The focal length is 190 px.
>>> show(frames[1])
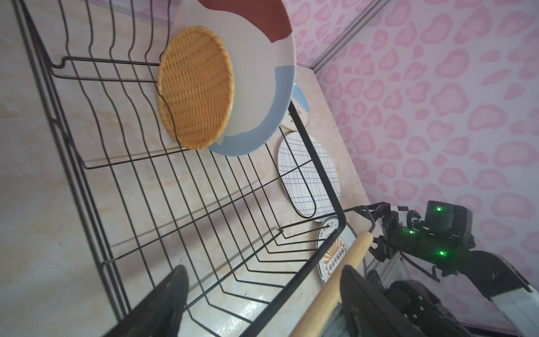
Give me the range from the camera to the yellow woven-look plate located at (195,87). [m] 0.321
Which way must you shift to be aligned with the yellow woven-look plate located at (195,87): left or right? left
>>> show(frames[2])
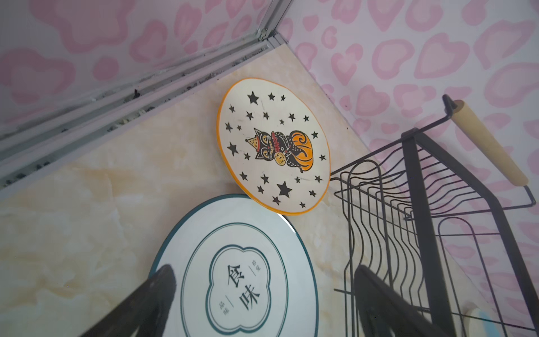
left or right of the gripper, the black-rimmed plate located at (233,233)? left
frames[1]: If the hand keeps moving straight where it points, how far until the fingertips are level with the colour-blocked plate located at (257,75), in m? 0.245
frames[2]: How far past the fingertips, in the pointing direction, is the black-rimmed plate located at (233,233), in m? 0.123
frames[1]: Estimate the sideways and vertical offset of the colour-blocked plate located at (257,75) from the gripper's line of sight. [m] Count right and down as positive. [-0.004, -0.077]
